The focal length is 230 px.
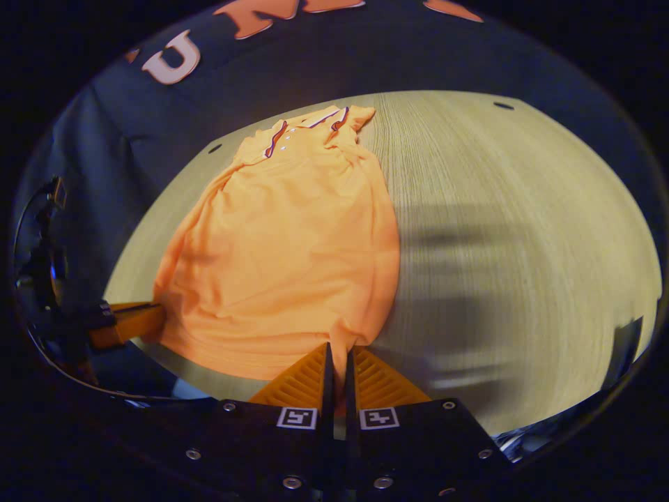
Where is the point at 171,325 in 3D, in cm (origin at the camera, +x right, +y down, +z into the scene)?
(-17.5, 8.9, 17.9)

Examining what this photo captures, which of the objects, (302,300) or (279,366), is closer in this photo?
(279,366)

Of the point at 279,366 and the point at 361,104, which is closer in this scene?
the point at 279,366

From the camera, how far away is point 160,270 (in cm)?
23.2

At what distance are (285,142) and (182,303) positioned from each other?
342 millimetres

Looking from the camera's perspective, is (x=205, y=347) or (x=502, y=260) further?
(x=205, y=347)

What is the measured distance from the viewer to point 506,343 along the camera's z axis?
0.10 metres

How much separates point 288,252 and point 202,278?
0.10 m

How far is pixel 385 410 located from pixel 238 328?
0.442 ft

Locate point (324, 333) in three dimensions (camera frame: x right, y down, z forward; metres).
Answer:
(-0.007, 0.061, 0.137)

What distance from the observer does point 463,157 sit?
0.703ft

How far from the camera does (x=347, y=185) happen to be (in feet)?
0.76

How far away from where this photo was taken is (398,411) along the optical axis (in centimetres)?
5.9

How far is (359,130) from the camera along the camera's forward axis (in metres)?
0.33

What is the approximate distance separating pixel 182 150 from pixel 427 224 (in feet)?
3.19

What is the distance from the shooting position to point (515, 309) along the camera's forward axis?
0.11 meters

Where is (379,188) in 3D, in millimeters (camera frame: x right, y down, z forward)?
(45, -71, 213)

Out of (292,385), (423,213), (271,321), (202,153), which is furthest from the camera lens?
(202,153)

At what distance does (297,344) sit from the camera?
13.8 cm

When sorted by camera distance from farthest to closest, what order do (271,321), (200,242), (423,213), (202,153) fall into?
(202,153), (200,242), (423,213), (271,321)

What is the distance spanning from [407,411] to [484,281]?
0.383 feet

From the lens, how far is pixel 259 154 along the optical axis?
35.4 centimetres

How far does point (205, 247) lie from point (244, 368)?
16.8 cm
